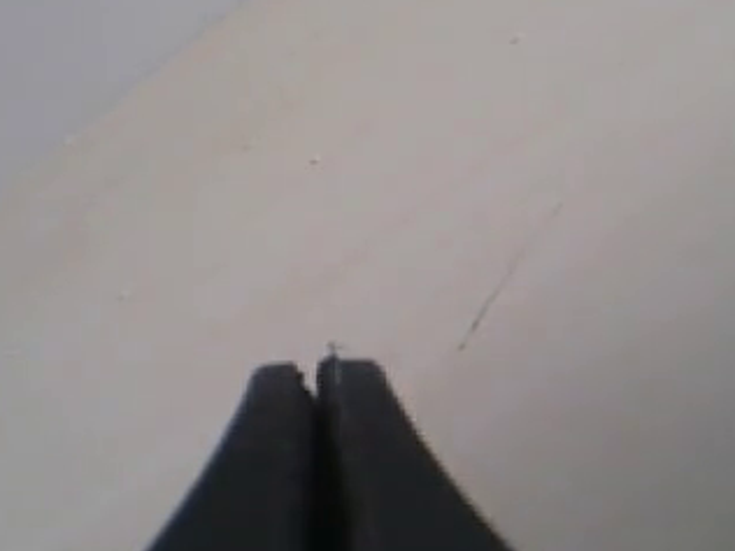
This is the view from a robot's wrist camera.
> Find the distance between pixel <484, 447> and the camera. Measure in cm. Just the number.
35.4
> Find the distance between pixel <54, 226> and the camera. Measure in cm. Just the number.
62.9
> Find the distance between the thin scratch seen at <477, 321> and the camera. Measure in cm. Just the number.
38.7
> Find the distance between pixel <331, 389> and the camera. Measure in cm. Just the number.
11.3
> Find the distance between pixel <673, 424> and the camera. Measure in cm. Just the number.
32.1
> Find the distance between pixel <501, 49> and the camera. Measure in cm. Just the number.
47.9
